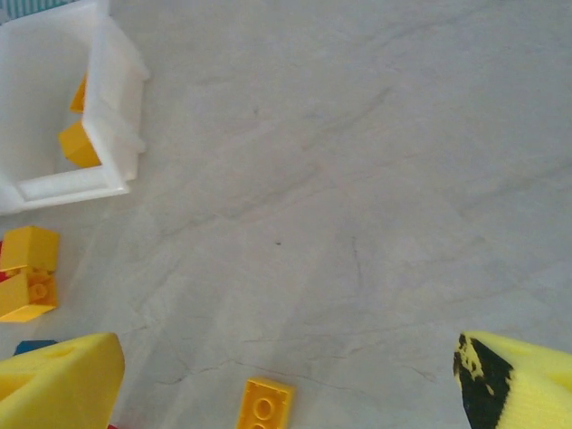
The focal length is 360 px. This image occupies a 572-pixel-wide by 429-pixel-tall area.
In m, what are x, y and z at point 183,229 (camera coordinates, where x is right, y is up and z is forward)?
(-0.093, -0.014, 0.320)

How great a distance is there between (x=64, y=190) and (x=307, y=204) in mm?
221

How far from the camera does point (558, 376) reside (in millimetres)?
69

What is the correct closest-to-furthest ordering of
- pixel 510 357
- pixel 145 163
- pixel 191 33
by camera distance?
1. pixel 510 357
2. pixel 145 163
3. pixel 191 33

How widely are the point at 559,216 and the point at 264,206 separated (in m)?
0.221

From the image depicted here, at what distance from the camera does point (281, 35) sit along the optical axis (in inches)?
14.33

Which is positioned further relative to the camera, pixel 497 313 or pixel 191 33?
pixel 191 33

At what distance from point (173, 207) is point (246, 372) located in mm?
159

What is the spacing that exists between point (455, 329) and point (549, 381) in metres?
0.200

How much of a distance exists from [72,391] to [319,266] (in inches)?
8.67

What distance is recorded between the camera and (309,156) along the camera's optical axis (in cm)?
31.4

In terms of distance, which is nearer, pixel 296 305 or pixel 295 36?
pixel 296 305

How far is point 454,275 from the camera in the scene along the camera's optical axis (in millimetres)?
257

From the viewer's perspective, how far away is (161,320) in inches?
11.73

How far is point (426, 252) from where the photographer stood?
0.266 m

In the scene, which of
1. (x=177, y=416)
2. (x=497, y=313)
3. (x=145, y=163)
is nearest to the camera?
(x=497, y=313)

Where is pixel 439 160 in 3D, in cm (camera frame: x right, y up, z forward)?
(12.3, 4.3, 28.6)

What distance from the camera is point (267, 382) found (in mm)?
246

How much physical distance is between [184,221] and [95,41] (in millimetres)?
177

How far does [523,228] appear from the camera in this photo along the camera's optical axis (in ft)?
0.840

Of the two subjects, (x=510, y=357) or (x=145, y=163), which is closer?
(x=510, y=357)

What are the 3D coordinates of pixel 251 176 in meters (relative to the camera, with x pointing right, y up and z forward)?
(-0.031, 0.035, 0.321)

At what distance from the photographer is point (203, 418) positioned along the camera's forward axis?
0.266 m
